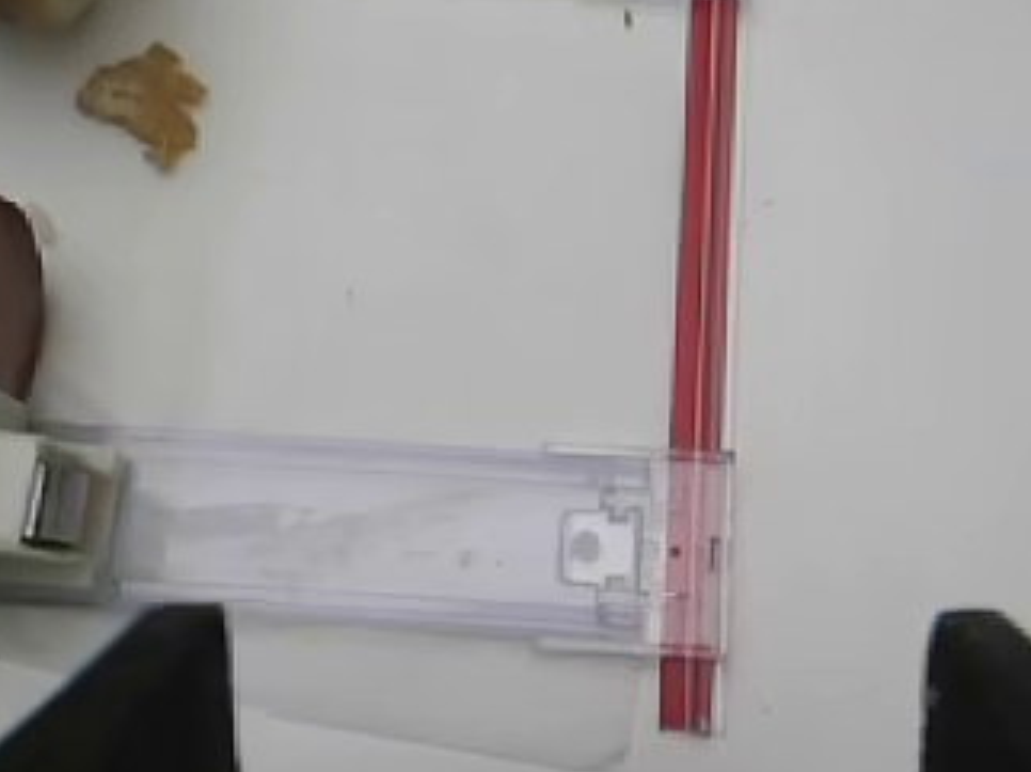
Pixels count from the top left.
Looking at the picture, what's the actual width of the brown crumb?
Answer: My estimate is 0.024 meters.
